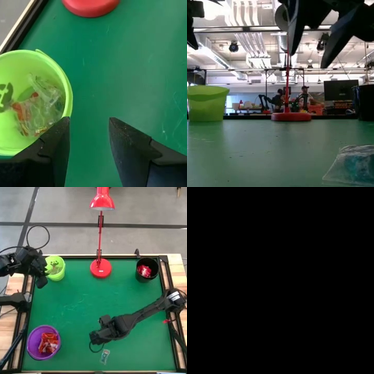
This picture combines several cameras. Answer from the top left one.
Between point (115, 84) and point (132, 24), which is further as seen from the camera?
point (132, 24)

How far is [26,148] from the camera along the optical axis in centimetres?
6.3

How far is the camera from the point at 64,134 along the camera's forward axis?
0.078 meters

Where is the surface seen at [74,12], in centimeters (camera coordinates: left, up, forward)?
(4.4, 18.4, 38.0)

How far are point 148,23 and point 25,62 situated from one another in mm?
281

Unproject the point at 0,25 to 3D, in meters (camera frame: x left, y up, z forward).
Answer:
(0.769, 0.568, 1.315)

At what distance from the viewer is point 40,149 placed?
62 millimetres

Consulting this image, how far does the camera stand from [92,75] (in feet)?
1.167

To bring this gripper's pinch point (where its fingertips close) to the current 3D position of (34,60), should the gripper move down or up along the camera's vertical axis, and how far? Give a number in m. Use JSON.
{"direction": "up", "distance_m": 0.072}

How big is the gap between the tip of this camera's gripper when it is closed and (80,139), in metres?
0.227

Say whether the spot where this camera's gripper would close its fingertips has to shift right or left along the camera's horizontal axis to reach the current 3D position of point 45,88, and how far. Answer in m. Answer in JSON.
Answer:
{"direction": "left", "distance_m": 0.078}

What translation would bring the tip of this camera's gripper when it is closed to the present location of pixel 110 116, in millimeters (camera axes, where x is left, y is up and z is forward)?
(-34, -24, 227)

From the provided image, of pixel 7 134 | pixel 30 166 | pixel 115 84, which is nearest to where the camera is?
pixel 30 166

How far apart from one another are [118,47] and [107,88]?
96 mm

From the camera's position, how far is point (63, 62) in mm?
361

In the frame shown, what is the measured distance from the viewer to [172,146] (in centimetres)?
32.6

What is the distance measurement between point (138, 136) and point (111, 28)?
345mm

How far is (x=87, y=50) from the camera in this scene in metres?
0.368

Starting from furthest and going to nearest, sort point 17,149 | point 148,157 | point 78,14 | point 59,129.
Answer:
point 78,14 > point 17,149 > point 59,129 > point 148,157

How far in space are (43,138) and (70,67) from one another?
0.975 ft

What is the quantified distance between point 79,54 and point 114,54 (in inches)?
2.93

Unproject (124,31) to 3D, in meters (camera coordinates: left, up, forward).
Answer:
(-0.068, 0.137, 0.381)

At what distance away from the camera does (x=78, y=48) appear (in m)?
0.369

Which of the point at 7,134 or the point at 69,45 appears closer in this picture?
the point at 7,134

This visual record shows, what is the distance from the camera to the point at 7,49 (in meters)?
0.348

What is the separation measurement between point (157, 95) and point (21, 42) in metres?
0.314

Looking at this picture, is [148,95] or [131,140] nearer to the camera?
[131,140]
